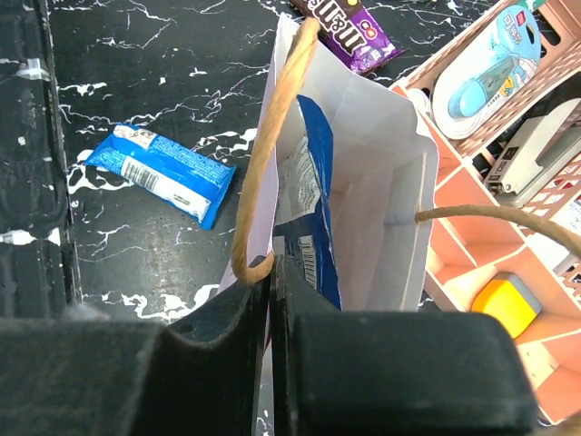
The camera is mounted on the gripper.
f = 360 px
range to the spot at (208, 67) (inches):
13.7
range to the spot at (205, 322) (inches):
3.0
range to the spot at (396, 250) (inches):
7.2
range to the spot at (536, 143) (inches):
13.3
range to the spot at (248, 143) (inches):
13.7
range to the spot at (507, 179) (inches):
13.1
